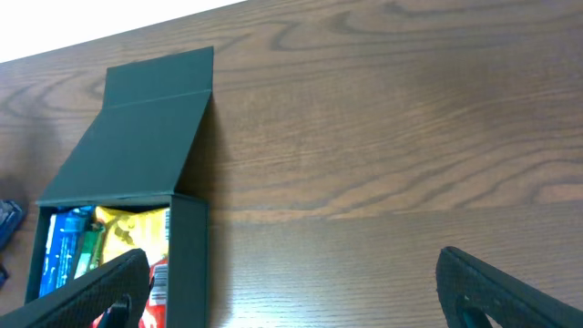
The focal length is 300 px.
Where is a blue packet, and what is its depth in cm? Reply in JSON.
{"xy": [69, 222], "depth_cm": 36.4}
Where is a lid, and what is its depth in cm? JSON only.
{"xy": [124, 163], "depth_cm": 37.6}
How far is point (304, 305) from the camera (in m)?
0.343
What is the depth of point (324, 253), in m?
0.351
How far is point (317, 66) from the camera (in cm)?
41.1
